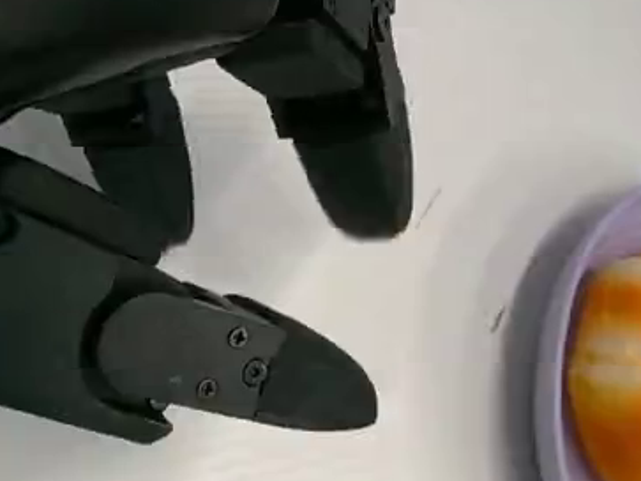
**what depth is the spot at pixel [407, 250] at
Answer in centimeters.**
24.1

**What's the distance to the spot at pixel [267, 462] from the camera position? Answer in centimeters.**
20.4

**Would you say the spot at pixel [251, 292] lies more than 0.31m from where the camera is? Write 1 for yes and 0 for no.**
0

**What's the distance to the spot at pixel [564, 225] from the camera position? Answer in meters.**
0.278

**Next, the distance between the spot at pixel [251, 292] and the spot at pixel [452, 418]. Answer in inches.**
3.2

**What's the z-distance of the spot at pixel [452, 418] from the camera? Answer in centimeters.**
23.6

